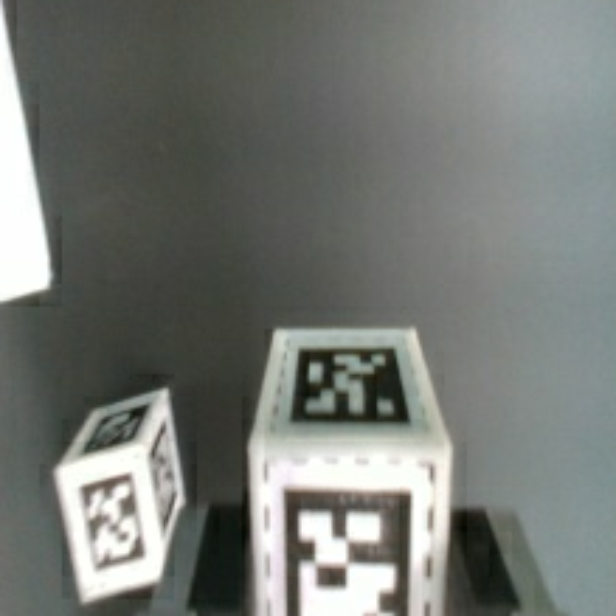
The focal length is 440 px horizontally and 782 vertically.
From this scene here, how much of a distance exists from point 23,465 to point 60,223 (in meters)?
0.061

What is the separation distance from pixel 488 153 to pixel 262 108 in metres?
0.086

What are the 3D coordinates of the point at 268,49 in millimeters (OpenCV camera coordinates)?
(-14, -53, 162)

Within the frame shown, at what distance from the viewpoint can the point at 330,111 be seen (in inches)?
6.51

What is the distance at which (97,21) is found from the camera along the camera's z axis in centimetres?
16.1

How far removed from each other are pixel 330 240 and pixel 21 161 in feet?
0.381

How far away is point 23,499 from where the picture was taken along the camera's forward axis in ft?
0.612

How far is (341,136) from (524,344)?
0.290 ft

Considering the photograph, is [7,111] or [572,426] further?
[572,426]

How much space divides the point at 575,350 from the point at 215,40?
0.517 ft

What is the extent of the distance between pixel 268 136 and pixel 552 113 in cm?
10.7

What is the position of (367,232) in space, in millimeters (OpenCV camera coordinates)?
(23, -17, 171)

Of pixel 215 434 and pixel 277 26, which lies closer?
pixel 277 26

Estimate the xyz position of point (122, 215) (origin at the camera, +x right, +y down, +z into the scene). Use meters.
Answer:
(-0.070, -0.020, 0.169)

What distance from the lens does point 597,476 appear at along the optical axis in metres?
0.189

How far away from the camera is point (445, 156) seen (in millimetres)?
168

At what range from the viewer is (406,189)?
169 millimetres

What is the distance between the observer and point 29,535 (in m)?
0.189

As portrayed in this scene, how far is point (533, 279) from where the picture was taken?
0.576 ft

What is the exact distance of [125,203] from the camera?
0.169m
